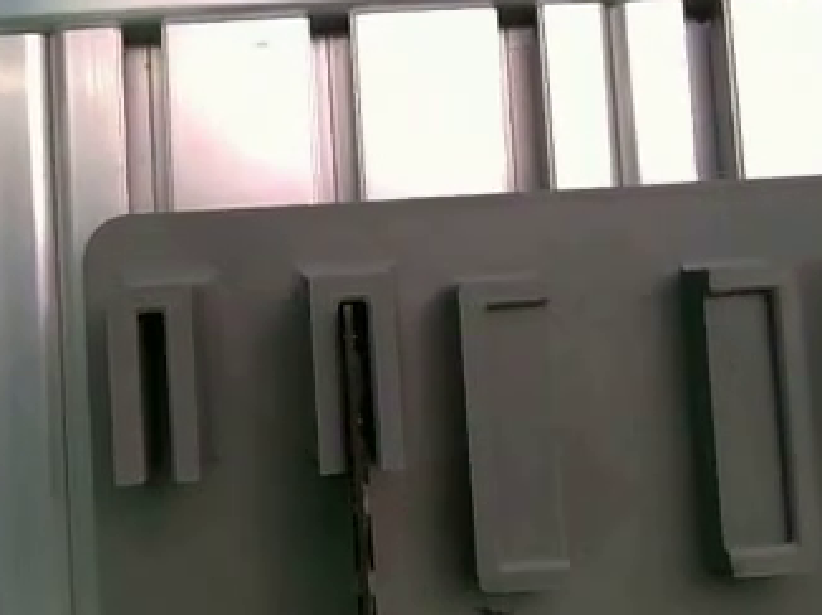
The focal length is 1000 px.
Looking at the image, the grey holder plate at pixel (666, 454) is positioned relative to the grey holder block at pixel (745, 308) in this vertical direction: down.
For the grey holder block at pixel (745, 308) to be centred across the width of the image, it must move to the left.
